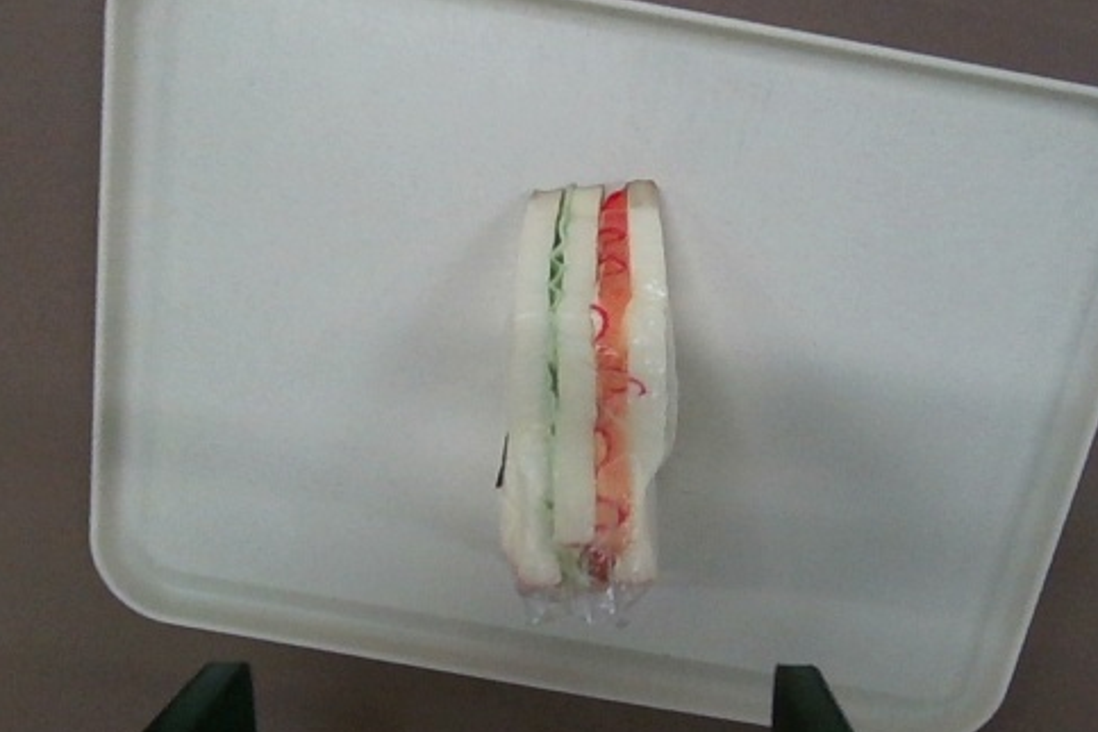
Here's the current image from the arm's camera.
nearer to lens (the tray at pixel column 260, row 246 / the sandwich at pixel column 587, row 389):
sandwich
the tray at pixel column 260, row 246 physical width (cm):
27
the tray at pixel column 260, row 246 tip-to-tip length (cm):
39
